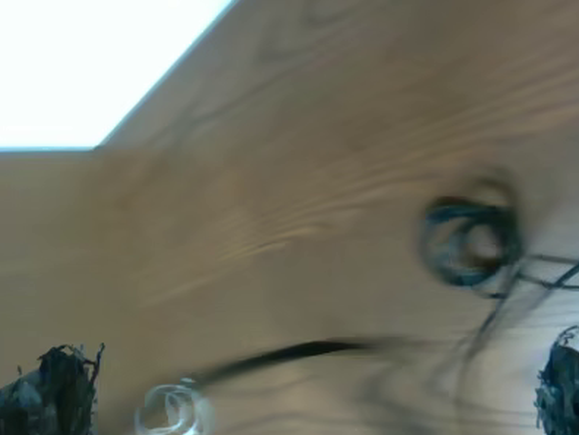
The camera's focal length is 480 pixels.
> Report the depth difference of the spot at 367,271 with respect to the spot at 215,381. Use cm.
-24.6cm.
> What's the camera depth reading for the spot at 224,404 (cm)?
About 80.9cm.
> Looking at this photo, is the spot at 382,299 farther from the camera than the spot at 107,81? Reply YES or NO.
NO.
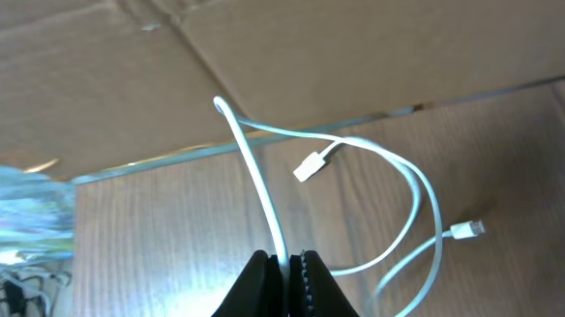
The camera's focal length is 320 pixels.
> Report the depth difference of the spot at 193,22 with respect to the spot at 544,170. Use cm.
-9.5cm.
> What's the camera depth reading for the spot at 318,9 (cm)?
About 15.8cm.
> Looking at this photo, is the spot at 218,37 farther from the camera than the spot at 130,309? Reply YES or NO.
NO.
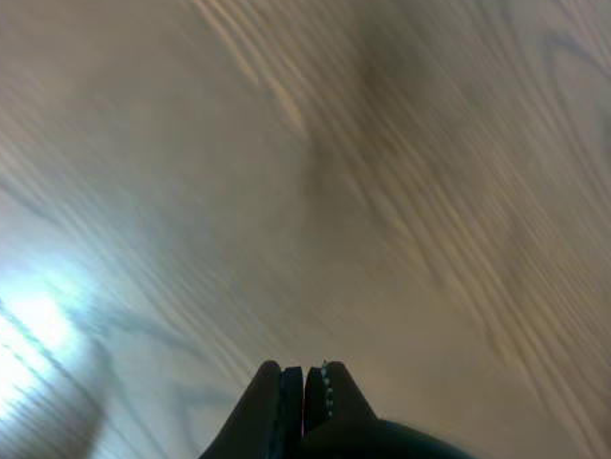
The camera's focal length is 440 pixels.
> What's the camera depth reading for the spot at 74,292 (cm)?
About 32.0cm.
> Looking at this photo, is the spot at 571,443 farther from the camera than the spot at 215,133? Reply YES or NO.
YES.
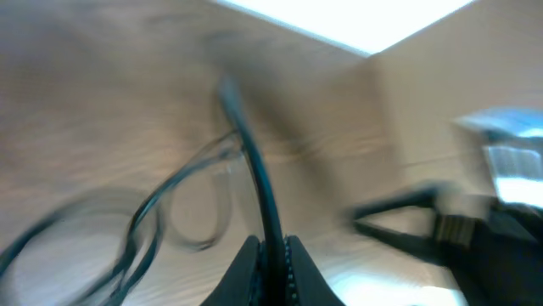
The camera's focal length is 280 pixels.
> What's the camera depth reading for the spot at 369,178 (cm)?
About 79.5cm.
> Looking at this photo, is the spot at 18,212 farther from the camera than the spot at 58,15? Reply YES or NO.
NO.
